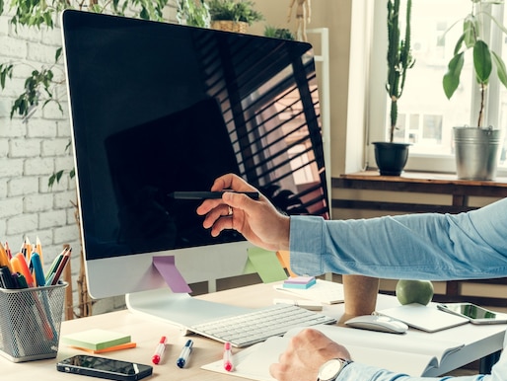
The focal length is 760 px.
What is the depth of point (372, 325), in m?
1.341
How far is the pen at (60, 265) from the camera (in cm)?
115.5
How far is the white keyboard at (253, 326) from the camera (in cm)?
133.0
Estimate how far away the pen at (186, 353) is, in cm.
114.6
